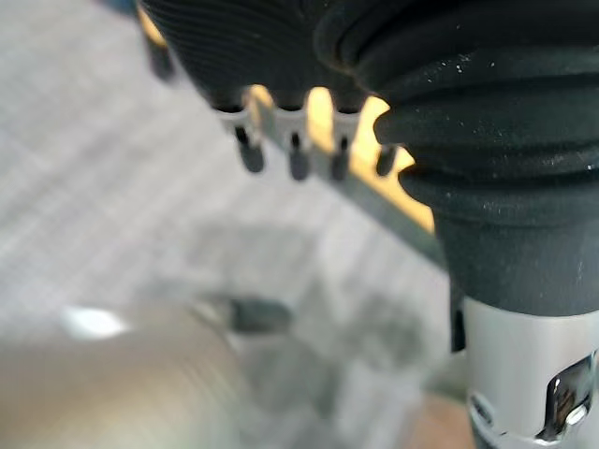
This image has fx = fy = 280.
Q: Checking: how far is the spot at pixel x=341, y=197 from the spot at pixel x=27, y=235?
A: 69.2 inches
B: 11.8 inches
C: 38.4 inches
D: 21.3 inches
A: D: 21.3 inches
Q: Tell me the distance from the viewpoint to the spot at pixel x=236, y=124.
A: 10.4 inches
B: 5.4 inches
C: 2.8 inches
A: B: 5.4 inches
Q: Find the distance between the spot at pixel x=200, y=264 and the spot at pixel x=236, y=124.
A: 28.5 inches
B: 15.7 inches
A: B: 15.7 inches
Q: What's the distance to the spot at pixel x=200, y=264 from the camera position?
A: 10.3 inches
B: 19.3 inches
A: B: 19.3 inches
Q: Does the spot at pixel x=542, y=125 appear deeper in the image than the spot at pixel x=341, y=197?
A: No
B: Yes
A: A: No
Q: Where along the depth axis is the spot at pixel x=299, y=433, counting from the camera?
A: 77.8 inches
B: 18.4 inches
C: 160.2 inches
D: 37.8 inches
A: B: 18.4 inches
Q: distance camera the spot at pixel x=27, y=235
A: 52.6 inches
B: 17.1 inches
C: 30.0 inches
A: B: 17.1 inches
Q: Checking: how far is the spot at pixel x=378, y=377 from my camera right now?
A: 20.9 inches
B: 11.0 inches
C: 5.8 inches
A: A: 20.9 inches
